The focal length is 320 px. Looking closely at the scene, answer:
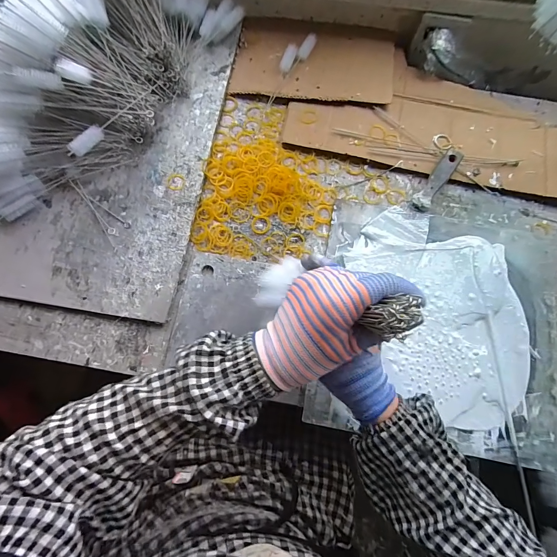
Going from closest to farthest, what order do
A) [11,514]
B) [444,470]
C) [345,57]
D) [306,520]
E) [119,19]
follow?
[11,514] < [444,470] < [306,520] < [119,19] < [345,57]

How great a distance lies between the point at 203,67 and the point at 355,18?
283 millimetres

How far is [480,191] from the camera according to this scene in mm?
524

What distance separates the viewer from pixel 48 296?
0.465 metres

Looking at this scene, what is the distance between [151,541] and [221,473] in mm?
113

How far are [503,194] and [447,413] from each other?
35.7 cm

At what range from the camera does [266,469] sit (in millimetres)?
471

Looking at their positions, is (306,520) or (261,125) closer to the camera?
(306,520)

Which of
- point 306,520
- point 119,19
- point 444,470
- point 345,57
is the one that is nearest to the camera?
point 444,470

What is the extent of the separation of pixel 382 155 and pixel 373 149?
0.058ft

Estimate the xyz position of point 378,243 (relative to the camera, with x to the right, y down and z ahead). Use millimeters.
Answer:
(155, -54, 499)

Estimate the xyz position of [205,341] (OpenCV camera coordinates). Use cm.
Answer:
(-6.4, 5.5, 28.3)

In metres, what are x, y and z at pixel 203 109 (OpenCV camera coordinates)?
(-0.127, -0.285, 0.547)

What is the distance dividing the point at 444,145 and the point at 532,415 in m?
0.426

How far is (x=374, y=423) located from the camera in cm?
31.9

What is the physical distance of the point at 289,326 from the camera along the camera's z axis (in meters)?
0.266

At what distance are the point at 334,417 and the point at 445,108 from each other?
53.8 cm

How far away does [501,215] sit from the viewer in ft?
1.701

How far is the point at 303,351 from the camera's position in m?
0.255

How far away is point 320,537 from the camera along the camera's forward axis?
1.418ft

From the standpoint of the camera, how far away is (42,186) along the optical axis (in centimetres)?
48.9

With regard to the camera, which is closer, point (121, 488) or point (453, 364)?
point (121, 488)

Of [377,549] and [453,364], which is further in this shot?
[377,549]
